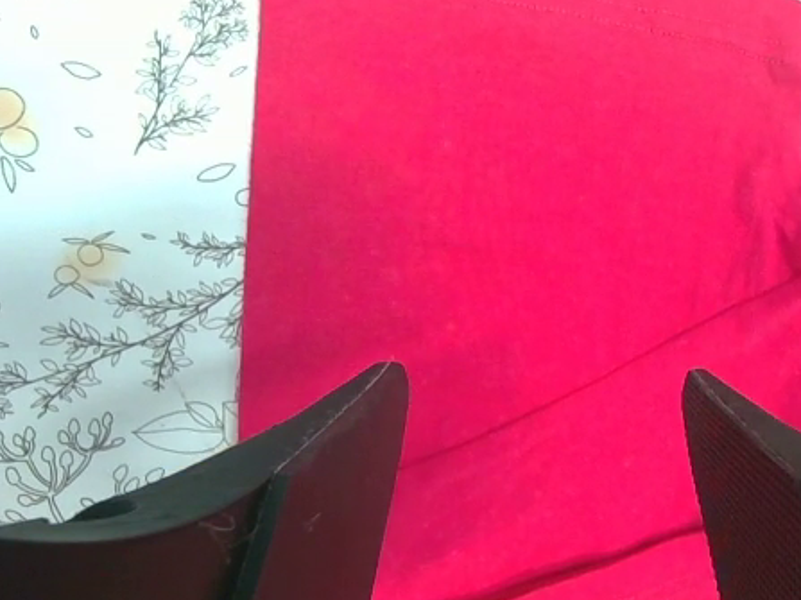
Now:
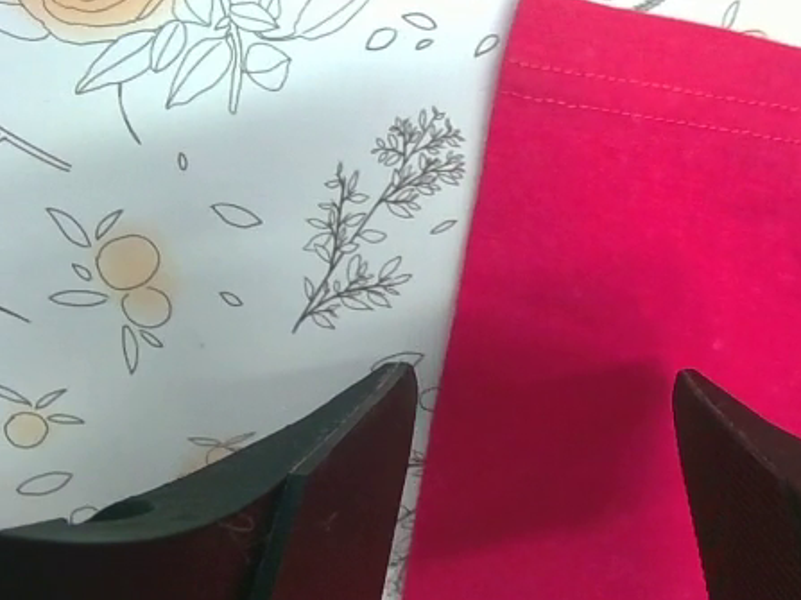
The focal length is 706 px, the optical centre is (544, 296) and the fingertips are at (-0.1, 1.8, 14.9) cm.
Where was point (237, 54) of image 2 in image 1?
out of view
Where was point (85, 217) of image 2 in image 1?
out of view
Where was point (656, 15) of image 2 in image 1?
out of view
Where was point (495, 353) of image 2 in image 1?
[289, 161]
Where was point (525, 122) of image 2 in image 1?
out of view
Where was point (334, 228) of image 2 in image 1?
[156, 76]
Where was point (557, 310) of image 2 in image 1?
[328, 126]
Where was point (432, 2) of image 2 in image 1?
out of view
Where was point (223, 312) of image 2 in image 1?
[78, 142]
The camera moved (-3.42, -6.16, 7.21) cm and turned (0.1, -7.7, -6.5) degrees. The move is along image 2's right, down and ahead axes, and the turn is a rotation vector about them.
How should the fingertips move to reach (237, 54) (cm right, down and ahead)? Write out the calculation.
Same point in image 1: out of view, so can't triangulate
Estimated depth ≈ 14.0 cm
Right of the camera ≈ -6.2 cm
Down from the camera ≈ -4.9 cm
Offset = (right, down, depth) − fingertips = (-6.2, -4.9, 14.0) − (-0.1, 1.8, 14.9) = (-6.1, -6.7, -0.9) cm
Between the fingers? no
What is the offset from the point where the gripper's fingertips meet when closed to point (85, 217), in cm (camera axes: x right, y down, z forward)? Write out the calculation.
Same point in image 1: out of view, so can't triangulate
Estimated depth ≈ 14.1 cm
Right of the camera = (x − centre x) × depth ÷ focal length = (85 − 544) × 14.1 ÷ 706 = -9.2 cm
Down from the camera = (y − centre y) × depth ÷ focal length = (217 − 296) × 14.1 ÷ 706 = -1.6 cm
Offset = (right, down, depth) − fingertips = (-9.2, -1.6, 14.1) − (-0.1, 1.8, 14.9) = (-9.1, -3.4, -0.8) cm
Between the fingers? no
